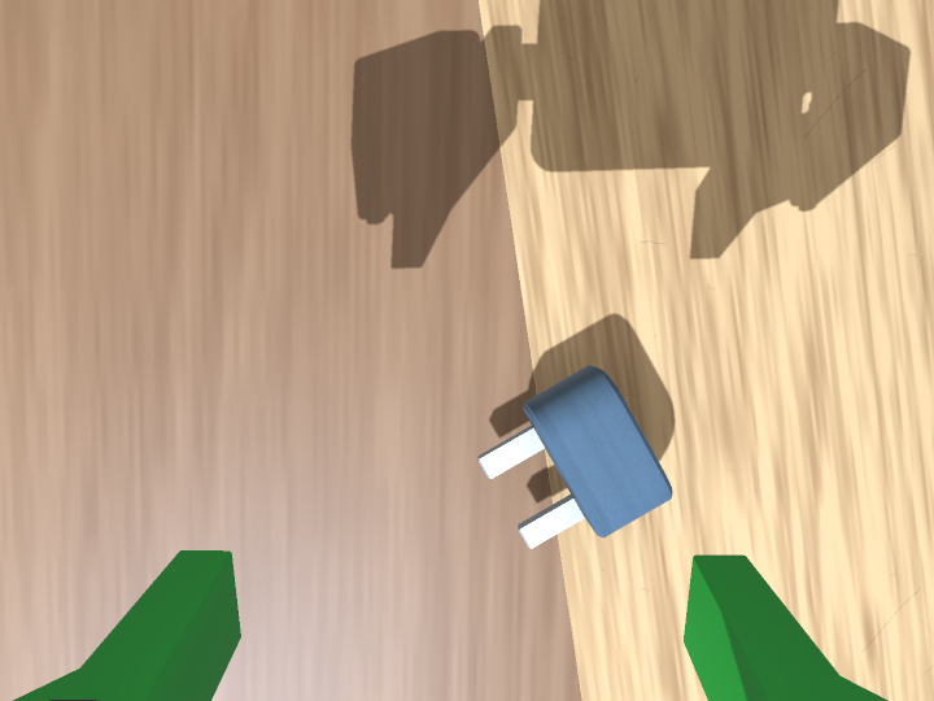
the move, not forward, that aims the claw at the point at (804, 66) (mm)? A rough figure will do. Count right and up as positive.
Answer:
(+95, +87)
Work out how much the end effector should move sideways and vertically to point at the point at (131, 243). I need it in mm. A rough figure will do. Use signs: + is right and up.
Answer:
(-92, +40)
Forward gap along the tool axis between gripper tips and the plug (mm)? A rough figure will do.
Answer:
67
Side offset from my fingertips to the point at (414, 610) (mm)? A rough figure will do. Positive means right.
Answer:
-15
